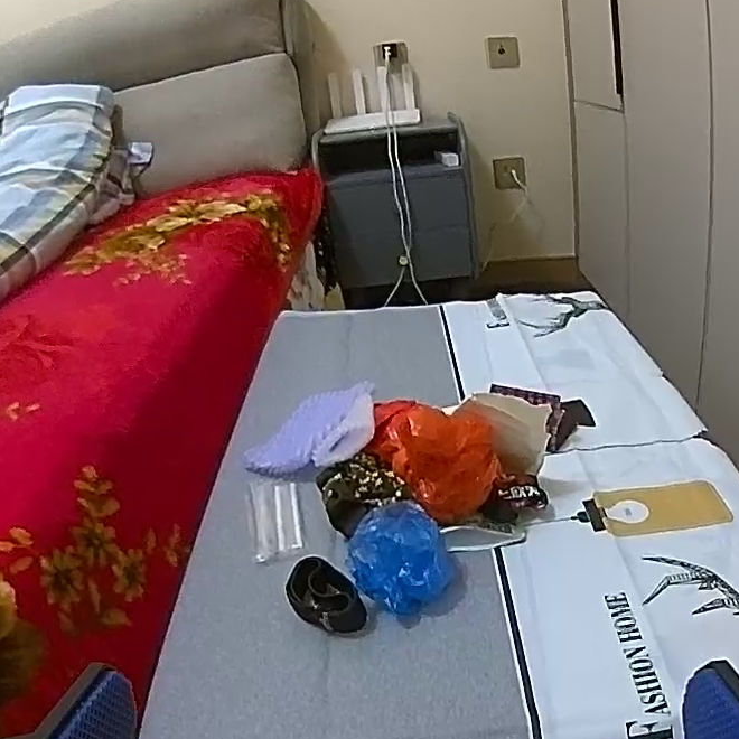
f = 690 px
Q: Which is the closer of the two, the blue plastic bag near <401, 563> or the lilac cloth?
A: The blue plastic bag.
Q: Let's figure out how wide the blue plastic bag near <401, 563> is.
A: 6.6cm.
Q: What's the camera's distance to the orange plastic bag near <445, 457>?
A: 48.8cm.
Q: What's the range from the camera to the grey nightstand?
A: 147.8cm.
